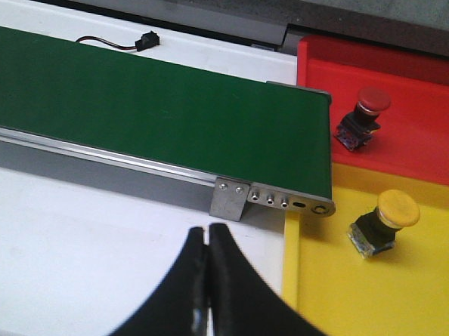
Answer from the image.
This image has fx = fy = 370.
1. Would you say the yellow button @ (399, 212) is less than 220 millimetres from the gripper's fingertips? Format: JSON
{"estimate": false}
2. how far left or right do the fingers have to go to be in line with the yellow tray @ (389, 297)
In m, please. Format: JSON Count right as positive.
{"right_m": 0.174}
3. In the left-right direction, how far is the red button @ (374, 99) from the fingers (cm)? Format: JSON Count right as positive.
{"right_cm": 19.1}
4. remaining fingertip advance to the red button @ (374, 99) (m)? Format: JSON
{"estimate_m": 0.314}
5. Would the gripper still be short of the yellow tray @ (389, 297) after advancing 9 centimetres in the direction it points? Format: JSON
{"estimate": true}
